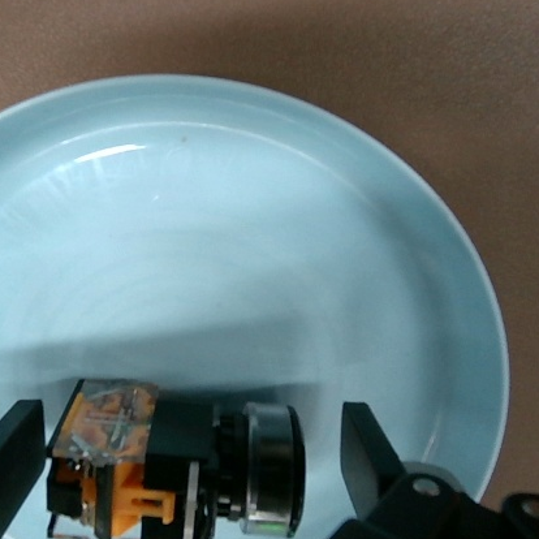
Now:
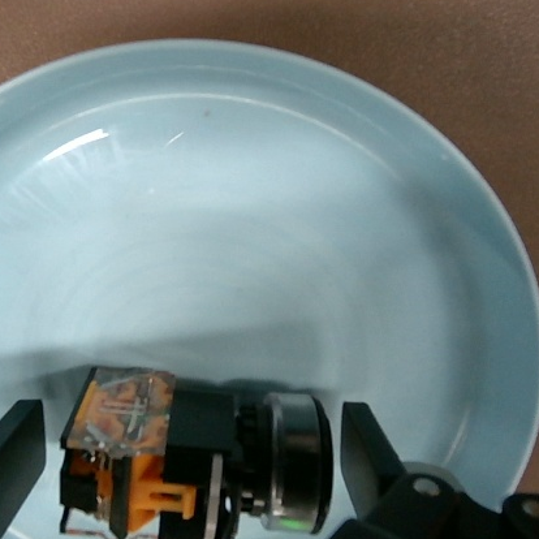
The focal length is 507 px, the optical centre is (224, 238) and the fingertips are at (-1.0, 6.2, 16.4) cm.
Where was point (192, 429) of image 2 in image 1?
[172, 438]
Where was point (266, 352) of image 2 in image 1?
[245, 359]
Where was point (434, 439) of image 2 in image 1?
[410, 439]
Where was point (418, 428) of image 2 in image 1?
[395, 429]
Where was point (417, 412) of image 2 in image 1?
[392, 414]
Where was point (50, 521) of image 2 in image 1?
[38, 526]
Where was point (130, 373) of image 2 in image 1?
[116, 384]
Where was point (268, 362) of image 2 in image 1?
[248, 369]
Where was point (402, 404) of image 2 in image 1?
[378, 407]
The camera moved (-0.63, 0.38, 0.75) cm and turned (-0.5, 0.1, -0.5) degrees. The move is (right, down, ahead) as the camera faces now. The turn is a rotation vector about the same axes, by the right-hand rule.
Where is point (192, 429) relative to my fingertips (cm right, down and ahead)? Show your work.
Same point in image 1: (172, 438)
Lens distortion: small
With the camera's turn undone = (172, 438) rotated by (0.5, -0.1, 0.5) degrees = (170, 432)
Parallax in x = 170 − 192 = -22 px
Pixels from centre = 170 − 224 = -54 px
Depth = (focal length × move right − pixels from centre × move ahead) ÷ parallax = (507 × (-0.63) − (-54) × 0.75) ÷ (-22) = (-319.41 − (-40.5)) ÷ (-22) = -278.91 ÷ (-22) = 12.7 cm
Right of the camera = (x − centre x) × depth ÷ focal length = (192 − 224) × 12.7 ÷ 507 = -0.8 cm
Down from the camera = (y − centre y) × depth ÷ focal length = (429 − 238) × 12.7 ÷ 507 = 4.8 cm
From the fingertips = (right, down, depth) − fingertips = (-0.8, 4.8, 12.7) − (-1.0, 6.2, 16.4) = (0.2, -1.4, -3.7) cm
Between the fingers? maybe
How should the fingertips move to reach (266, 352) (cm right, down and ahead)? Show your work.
Same point in image 1: (245, 359)
Lens distortion: small
With the camera's turn undone = (245, 359) rotated by (0.5, -0.1, 0.5) degrees = (243, 354)
Parallax in x = 243 − 266 = -23 px
Pixels from centre = 243 − 224 = 19 px
Depth = (focal length × move right − pixels from centre × move ahead) ÷ parallax = (507 × (-0.63) − 19 × 0.75) ÷ (-23) = (-319.41 − 14.25) ÷ (-23) = -333.66 ÷ (-23) = 14.5 cm
Right of the camera = (x − centre x) × depth ÷ focal length = (266 − 224) × 14.5 ÷ 507 = 1.2 cm
Down from the camera = (y − centre y) × depth ÷ focal length = (352 − 238) × 14.5 ÷ 507 = 3.3 cm
From the fingertips = (right, down, depth) − fingertips = (1.2, 3.3, 14.5) − (-1.0, 6.2, 16.4) = (2.2, -2.9, -1.9) cm
Between the fingers? no
